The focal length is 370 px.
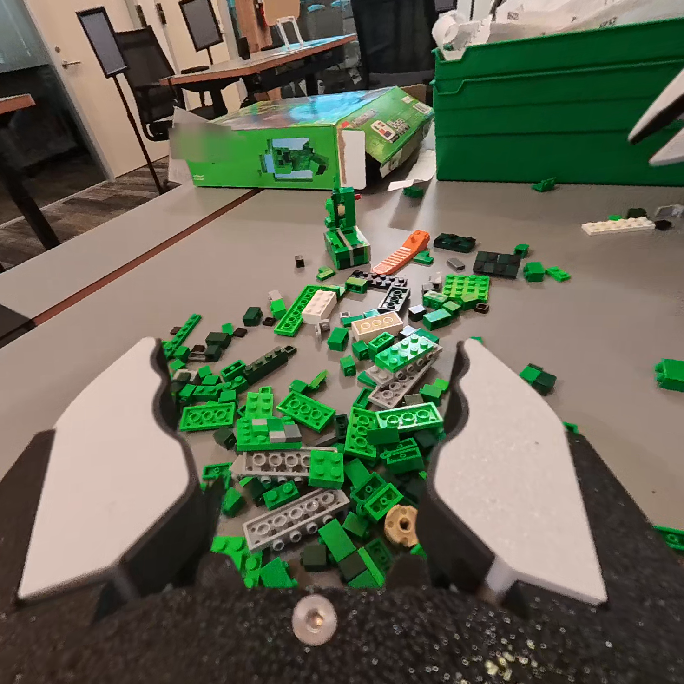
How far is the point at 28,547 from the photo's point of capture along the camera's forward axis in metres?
0.055

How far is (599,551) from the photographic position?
0.210ft

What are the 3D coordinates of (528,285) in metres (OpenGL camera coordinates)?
(0.139, 0.042, -0.299)

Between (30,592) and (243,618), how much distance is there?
0.110 ft

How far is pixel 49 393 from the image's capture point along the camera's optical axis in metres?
0.255

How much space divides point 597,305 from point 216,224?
15.96 inches

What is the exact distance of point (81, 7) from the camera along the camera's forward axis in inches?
122.09

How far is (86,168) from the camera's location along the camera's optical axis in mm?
3438

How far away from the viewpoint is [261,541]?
15.7 cm

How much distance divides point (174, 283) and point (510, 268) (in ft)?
0.985

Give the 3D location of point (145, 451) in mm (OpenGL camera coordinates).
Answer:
(-42, -23, -75)

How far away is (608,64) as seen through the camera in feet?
1.174

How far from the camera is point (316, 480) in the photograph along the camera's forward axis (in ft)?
0.560

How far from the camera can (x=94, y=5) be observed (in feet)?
10.443

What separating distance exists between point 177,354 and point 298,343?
0.088 metres

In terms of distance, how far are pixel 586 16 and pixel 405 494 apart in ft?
1.396

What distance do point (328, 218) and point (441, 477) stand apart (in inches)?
13.15

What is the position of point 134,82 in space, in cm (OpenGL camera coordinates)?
(-149.6, 185.2, -265.3)
